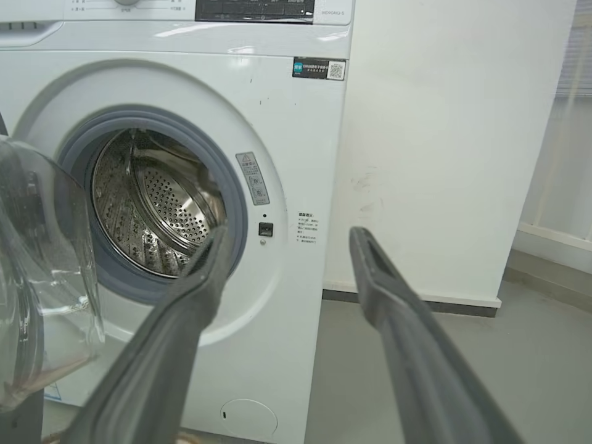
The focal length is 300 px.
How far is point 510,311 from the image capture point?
116.9 cm

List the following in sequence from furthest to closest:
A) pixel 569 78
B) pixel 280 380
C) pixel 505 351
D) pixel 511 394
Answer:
pixel 569 78 → pixel 505 351 → pixel 511 394 → pixel 280 380

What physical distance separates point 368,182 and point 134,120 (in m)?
0.746

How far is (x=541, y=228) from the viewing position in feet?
4.655

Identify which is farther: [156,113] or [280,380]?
[280,380]

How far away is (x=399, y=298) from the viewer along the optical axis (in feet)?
0.271

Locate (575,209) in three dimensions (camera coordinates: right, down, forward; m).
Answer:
(1.213, -0.052, 1.346)

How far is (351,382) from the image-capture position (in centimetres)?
80.7

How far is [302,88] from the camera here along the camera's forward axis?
1.280 ft

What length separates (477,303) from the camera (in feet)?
3.611

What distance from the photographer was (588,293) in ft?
4.035

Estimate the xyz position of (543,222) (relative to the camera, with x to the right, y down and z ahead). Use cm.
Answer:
(112.4, 0.4, 141.9)

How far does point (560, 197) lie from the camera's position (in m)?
1.369

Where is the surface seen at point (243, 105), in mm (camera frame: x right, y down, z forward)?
(-71, -154, 402)

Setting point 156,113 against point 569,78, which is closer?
point 156,113

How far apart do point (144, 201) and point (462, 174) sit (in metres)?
0.970

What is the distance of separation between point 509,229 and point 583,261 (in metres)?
0.705

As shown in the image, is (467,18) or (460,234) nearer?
(467,18)

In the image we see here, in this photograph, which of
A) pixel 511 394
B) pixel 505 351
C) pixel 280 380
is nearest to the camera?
pixel 280 380

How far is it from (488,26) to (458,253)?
2.234ft

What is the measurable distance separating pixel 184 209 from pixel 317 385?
60.0cm

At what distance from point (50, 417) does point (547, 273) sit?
178.8 centimetres

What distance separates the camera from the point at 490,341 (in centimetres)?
99.9
